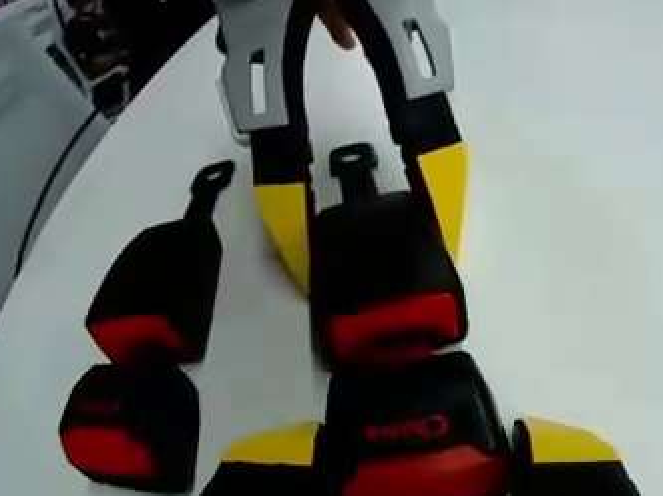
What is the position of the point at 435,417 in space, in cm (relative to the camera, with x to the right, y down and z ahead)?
(2.6, 4.5, 10.3)

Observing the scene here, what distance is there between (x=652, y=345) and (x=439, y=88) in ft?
0.426

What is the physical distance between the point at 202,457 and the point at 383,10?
0.180 metres

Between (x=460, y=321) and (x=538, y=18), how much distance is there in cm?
48.4

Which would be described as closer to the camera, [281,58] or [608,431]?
[608,431]

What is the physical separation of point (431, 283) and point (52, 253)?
275 mm

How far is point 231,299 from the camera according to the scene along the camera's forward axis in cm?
18.9

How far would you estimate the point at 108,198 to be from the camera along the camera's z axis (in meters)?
0.300

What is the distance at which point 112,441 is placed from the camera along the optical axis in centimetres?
11.4

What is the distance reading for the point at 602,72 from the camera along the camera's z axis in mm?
294

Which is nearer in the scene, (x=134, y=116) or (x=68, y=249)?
(x=68, y=249)

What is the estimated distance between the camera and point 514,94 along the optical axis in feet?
0.928

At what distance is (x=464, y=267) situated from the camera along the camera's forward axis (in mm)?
171

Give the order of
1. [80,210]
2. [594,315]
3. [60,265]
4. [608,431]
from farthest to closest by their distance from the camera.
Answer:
1. [80,210]
2. [60,265]
3. [594,315]
4. [608,431]

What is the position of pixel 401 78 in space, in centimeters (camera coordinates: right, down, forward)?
(2.5, -6.5, 15.2)

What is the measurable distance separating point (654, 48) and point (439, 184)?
40.6cm

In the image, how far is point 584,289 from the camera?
0.147 metres

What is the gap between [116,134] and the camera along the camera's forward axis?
0.412m

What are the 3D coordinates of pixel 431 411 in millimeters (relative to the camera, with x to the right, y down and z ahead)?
(26, 44, 105)

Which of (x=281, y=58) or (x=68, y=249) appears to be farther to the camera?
(x=68, y=249)

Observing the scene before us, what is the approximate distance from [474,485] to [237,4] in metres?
0.180

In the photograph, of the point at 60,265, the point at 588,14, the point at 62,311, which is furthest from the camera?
the point at 588,14

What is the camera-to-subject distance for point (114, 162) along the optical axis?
35.1cm
